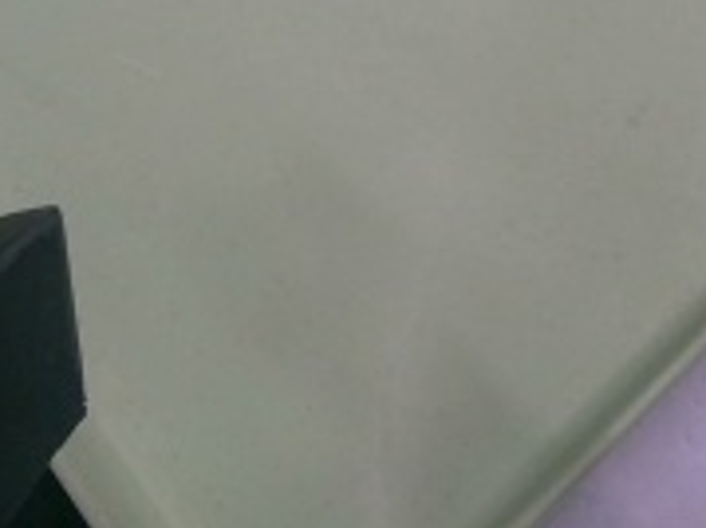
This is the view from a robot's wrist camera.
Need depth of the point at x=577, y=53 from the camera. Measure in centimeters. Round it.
I'd estimate 20 centimeters.
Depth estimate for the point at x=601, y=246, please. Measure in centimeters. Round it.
It's roughly 18 centimeters from the lens.
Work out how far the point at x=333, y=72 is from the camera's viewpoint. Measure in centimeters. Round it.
Approximately 21 centimeters.
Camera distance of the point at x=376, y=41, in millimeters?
208 millimeters.
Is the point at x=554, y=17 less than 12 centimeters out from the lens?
no
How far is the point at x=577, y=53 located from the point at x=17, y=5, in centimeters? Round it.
Looks like 15 centimeters.
